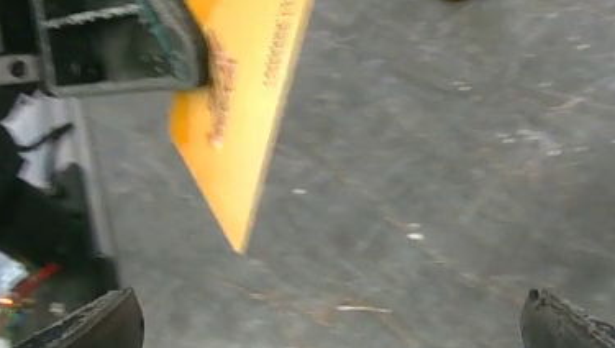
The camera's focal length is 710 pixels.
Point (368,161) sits 47.6 cm from the camera.
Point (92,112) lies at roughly 75.9 cm from the camera.
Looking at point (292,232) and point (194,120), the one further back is point (292,232).
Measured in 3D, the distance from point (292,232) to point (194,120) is 27.6 cm.
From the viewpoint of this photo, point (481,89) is 45.5 cm away.
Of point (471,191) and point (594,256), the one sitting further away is point (471,191).
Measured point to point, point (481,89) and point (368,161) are 8.7 cm apart.
